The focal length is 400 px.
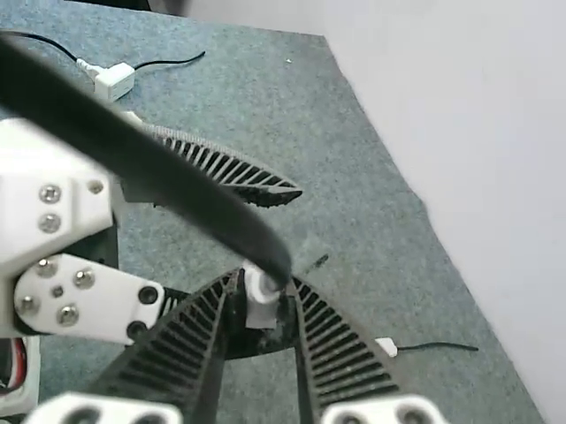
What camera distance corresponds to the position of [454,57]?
0.516 m

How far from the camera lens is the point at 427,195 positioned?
22.51 inches

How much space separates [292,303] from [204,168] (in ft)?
0.205

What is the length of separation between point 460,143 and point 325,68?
0.867 feet

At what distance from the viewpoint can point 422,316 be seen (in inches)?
18.60

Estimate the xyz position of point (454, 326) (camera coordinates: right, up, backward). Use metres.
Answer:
(0.195, -0.137, -0.483)

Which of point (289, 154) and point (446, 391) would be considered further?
point (289, 154)

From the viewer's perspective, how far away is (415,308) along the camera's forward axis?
1.558ft

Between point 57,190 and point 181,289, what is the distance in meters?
0.274

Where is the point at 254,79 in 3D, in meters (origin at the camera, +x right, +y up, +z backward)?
(-0.055, 0.193, -0.579)

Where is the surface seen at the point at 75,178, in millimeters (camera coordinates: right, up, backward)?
(-67, 10, -123)

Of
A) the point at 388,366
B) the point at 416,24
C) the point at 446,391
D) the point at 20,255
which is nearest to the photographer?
the point at 388,366

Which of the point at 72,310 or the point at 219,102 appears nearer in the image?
the point at 72,310

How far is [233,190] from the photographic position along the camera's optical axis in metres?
0.149

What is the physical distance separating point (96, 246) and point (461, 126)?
495mm

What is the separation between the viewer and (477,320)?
503 millimetres

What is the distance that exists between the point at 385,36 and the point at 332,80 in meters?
0.102

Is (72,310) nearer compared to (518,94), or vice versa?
(72,310)

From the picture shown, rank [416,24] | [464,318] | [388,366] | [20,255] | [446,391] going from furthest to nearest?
1. [416,24]
2. [464,318]
3. [446,391]
4. [20,255]
5. [388,366]

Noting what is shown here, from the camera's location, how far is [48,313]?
116 mm

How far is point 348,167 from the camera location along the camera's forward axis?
21.99 inches

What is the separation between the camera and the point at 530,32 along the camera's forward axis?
436mm
